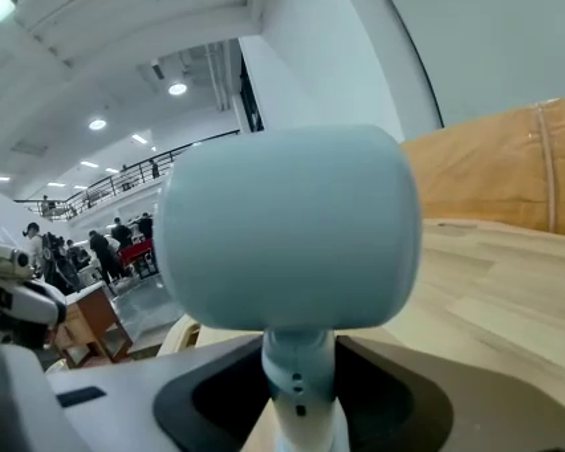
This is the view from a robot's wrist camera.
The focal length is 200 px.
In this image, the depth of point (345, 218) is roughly 0.05m.
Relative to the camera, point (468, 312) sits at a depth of 0.16m.
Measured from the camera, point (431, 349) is 0.14m away.
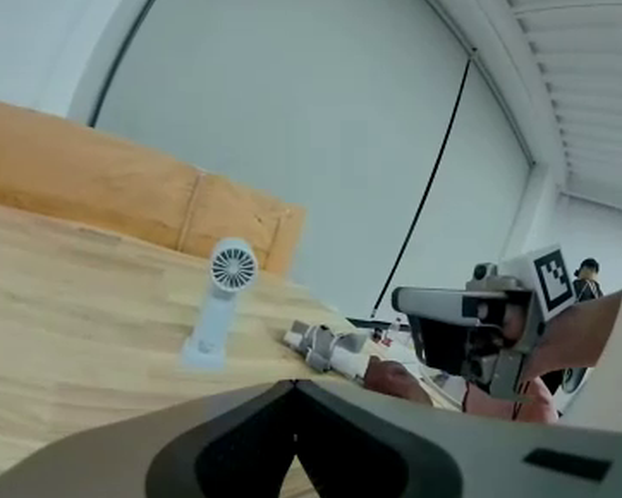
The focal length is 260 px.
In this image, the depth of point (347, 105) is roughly 1.18m.
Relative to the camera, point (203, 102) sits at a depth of 0.88m.
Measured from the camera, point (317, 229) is 1.29m away.
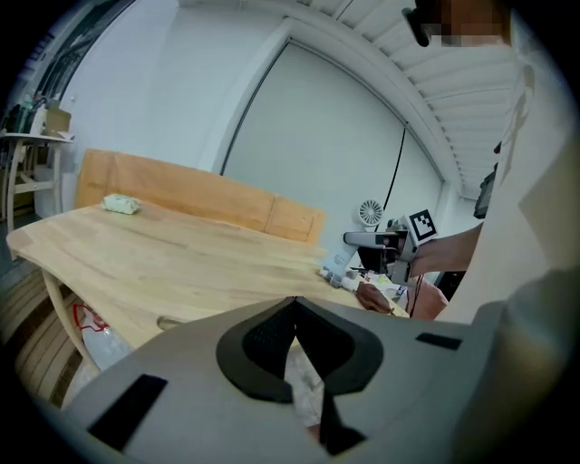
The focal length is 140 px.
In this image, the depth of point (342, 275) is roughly 0.27m.
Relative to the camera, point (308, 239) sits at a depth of 1.04m.
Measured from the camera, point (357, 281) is 0.51m away.
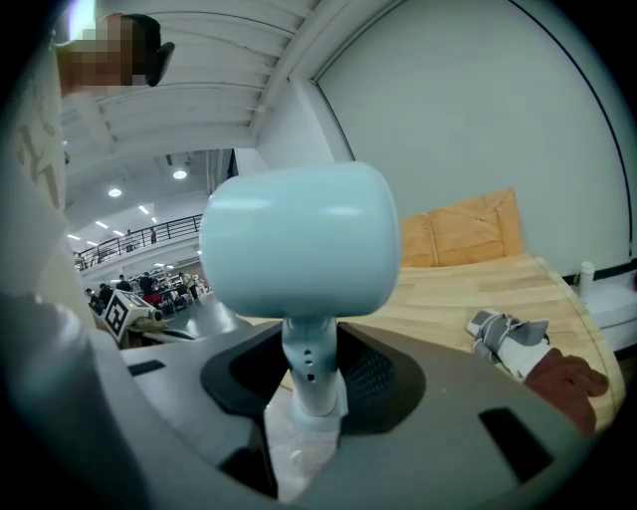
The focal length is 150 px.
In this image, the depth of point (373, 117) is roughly 0.84m.
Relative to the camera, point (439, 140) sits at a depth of 0.60m.
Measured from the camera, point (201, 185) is 4.59m away.
